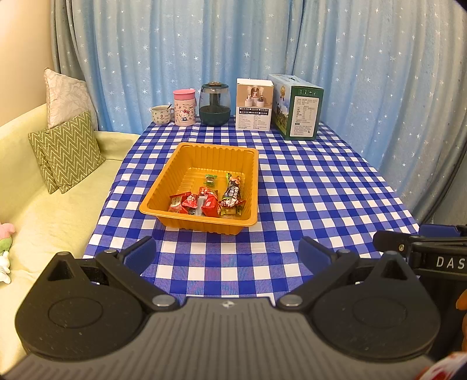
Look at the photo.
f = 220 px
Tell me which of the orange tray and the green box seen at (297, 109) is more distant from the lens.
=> Of the orange tray and the green box seen at (297, 109), the more remote from the camera is the green box.
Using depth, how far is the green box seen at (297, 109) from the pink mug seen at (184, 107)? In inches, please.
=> The segment joining the green box seen at (297, 109) and the pink mug has a length of 17.1 in.
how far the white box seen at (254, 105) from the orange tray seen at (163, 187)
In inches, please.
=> The actual distance between the white box seen at (254, 105) and the orange tray is close to 19.4 in.
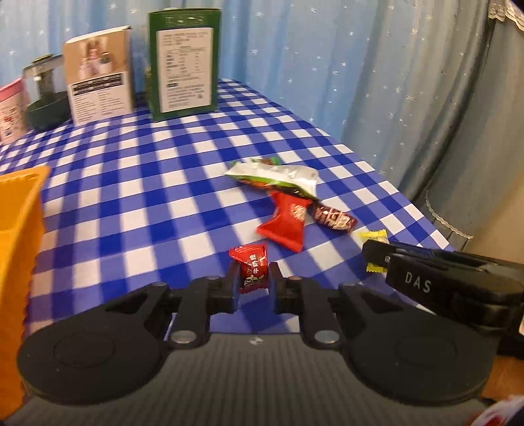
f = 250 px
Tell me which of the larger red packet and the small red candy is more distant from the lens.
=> Of the larger red packet and the small red candy, the more remote from the camera is the larger red packet.
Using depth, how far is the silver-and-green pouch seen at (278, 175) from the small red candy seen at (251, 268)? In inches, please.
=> The segment joining the silver-and-green pouch and the small red candy has a length of 6.2 in.
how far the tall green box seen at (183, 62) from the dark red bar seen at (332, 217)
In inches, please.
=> The actual distance between the tall green box seen at (183, 62) and the dark red bar is close to 13.6 in.
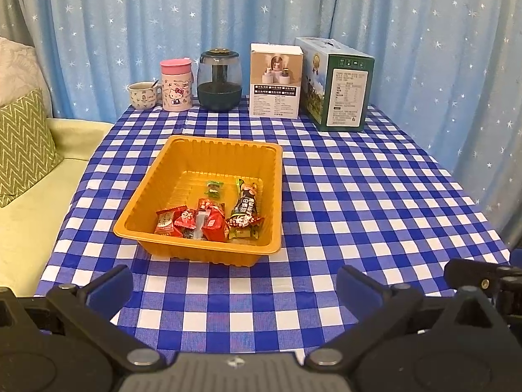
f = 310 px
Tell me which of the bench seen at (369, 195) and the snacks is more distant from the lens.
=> Of the bench and the snacks, the more remote from the camera is the bench.
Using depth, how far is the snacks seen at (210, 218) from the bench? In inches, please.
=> The segment joining the snacks and the bench has a length of 12.5 in.
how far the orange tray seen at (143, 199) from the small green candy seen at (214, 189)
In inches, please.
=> The actual distance between the orange tray and the small green candy is close to 5.6 in.
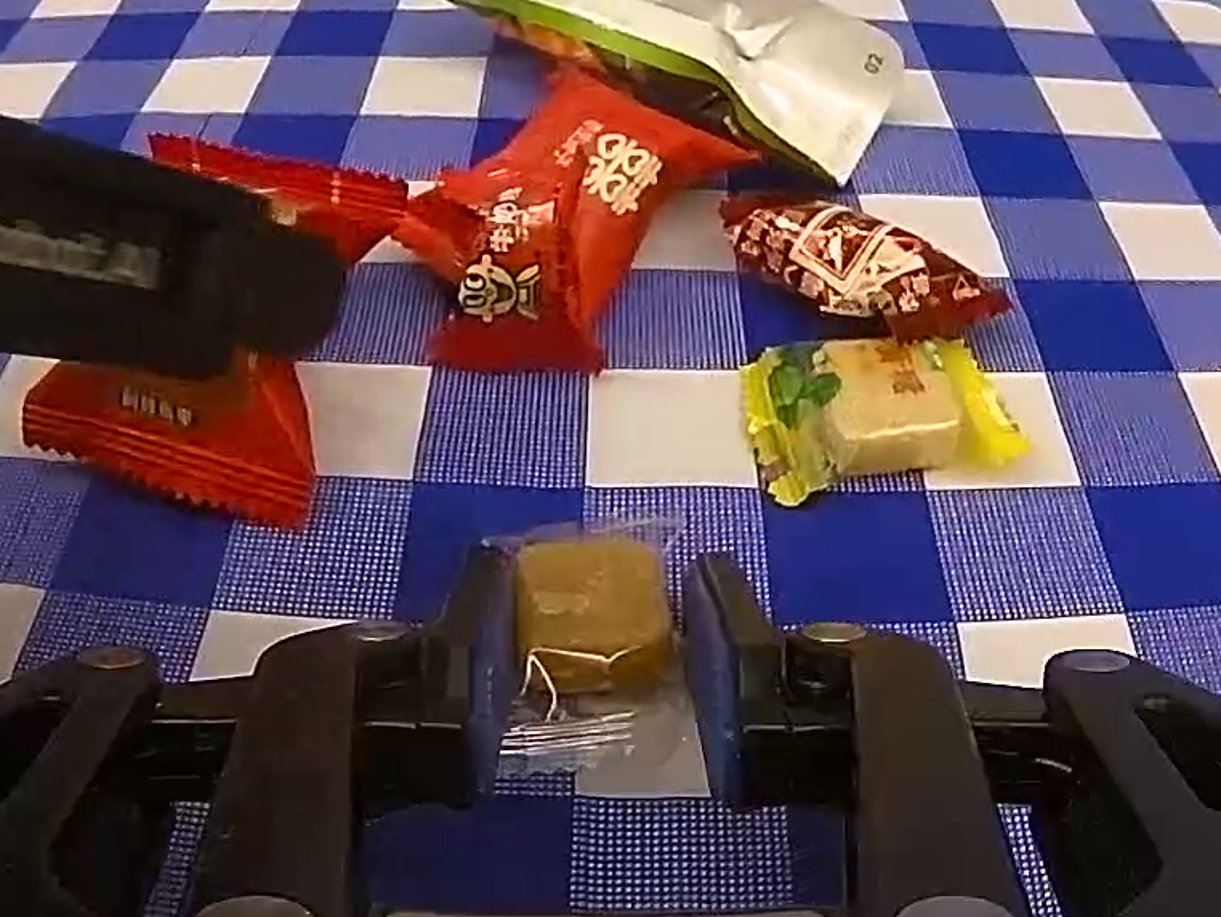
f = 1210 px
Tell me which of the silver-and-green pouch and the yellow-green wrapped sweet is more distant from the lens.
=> Of the silver-and-green pouch and the yellow-green wrapped sweet, the more remote from the camera is the silver-and-green pouch.
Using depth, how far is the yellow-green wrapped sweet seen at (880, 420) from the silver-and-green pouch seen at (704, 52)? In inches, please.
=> The segment joining the yellow-green wrapped sweet and the silver-and-green pouch has a length of 4.2 in.
